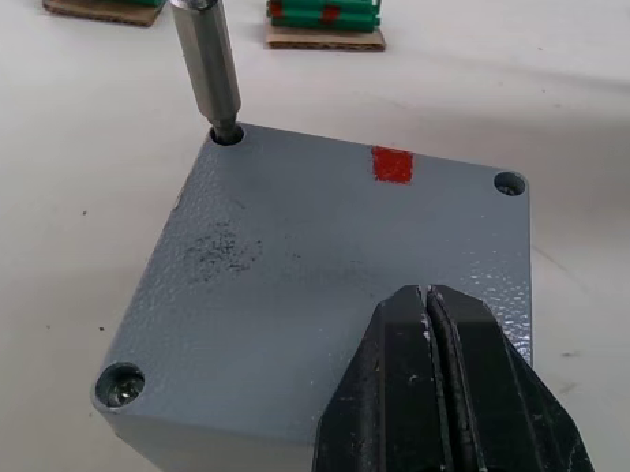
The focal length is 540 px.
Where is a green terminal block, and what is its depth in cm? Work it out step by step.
Position in the image: (295, 6)
Edge pixels: (267, 6), (379, 11)
Size in the image = √((379 - 267)² + (11 - 6)²) = 112 px
Real size ≈ 4.7 cm
Distance from the camera = focal length · real size / size in the image = 540 · 4.7 / 112 = 22.7 cm
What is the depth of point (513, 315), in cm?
10.4
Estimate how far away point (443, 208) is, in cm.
11.8
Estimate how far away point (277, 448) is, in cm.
9.0
